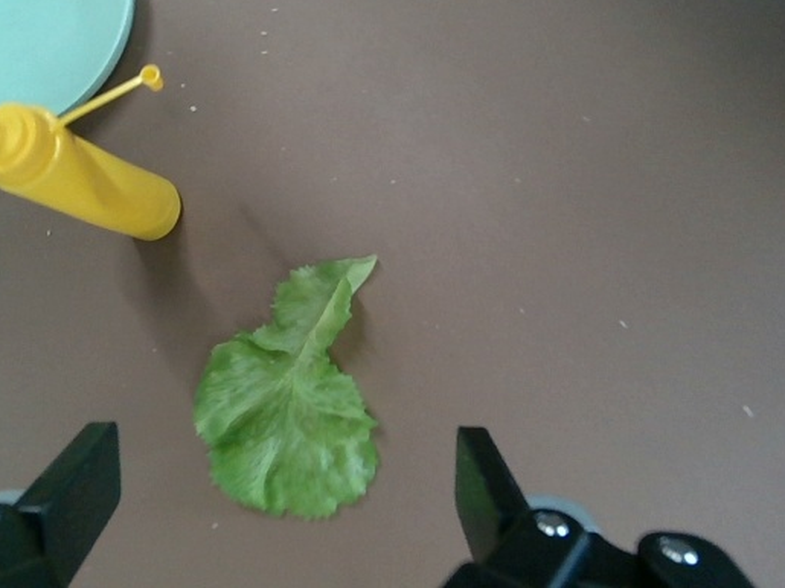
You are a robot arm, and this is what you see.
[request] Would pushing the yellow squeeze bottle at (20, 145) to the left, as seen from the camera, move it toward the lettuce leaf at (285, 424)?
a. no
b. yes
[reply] a
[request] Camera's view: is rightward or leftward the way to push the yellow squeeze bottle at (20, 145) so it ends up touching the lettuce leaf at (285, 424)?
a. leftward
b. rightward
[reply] b
